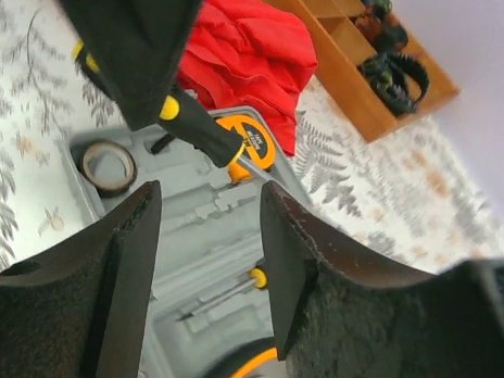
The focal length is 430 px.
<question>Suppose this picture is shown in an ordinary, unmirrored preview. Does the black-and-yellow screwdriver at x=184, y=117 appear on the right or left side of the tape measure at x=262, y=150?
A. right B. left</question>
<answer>B</answer>
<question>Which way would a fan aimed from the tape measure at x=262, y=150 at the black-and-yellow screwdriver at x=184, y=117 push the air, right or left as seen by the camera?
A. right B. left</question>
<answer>B</answer>
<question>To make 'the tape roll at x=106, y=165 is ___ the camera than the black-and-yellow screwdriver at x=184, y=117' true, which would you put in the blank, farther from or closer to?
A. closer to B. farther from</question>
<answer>B</answer>
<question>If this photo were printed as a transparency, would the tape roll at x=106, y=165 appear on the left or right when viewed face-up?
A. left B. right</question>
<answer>A</answer>
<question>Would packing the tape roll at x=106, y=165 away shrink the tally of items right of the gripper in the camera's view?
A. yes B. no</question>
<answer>B</answer>
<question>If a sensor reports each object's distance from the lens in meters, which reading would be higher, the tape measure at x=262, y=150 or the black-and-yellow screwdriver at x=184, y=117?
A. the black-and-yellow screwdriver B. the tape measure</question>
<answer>B</answer>
